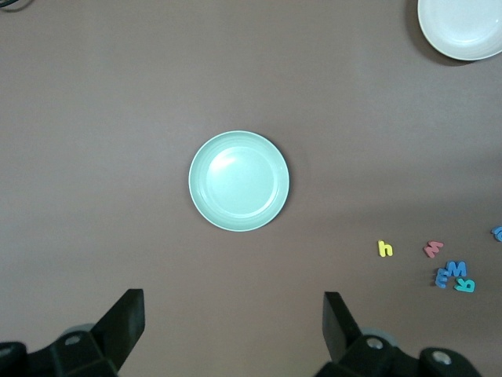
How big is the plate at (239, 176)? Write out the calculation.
Real size: about 20.0 cm
Edge pixels: (239, 130), (239, 231)
Size in pixels = 231 - 130 = 101 px
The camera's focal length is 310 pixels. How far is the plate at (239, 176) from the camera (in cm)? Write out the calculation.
Distance from the camera = focal length * real size / size in pixels = 310 * 20.0 / 101 = 61.4 cm
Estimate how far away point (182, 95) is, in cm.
61.5
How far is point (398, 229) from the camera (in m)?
0.617
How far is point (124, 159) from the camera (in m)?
0.638
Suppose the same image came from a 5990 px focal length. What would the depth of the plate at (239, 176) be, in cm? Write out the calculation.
Distance from the camera = focal length * real size / size in pixels = 5990 * 20.0 / 101 = 1186.1 cm
